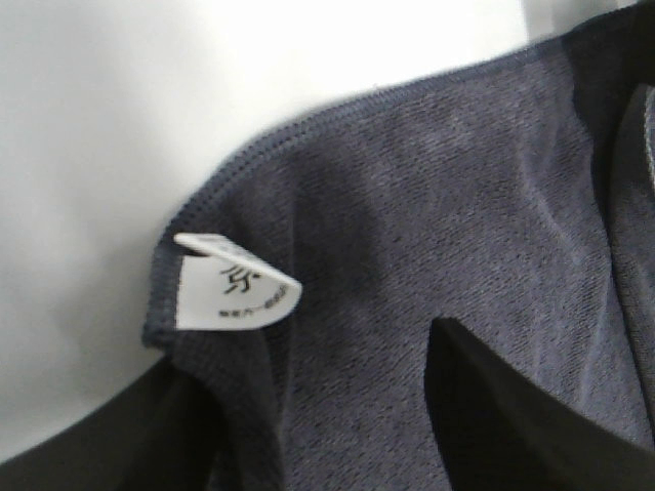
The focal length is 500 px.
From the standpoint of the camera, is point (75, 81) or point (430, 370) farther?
point (430, 370)

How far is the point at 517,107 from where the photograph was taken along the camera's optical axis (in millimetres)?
162

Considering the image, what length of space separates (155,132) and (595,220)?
6.51 inches

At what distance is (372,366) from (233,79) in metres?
0.085

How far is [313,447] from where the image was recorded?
0.136 metres

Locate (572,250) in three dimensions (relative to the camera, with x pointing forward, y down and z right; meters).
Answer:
(0.188, 0.002, 0.090)

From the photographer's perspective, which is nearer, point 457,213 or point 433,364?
point 433,364

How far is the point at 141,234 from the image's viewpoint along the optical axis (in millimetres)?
109

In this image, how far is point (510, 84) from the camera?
16.0 centimetres

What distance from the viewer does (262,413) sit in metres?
0.109

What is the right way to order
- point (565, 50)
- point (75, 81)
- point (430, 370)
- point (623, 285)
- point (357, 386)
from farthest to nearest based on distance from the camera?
point (623, 285) > point (565, 50) > point (357, 386) > point (430, 370) > point (75, 81)

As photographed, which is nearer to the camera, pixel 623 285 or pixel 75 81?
pixel 75 81

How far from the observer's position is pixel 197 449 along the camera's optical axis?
99mm

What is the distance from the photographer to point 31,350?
0.101 meters

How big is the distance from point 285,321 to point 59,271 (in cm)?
5.1

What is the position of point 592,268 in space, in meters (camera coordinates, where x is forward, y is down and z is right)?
(0.197, 0.009, 0.102)

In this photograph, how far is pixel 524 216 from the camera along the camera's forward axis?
0.562ft

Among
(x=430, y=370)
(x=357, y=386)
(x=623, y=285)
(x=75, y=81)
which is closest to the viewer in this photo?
(x=75, y=81)

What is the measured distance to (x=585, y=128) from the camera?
187 millimetres

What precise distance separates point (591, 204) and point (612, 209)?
0.040ft

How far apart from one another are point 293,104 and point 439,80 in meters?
0.047

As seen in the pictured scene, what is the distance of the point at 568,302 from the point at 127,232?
0.513 feet

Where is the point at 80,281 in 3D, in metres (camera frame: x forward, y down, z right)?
(0.104, 0.007, -0.050)
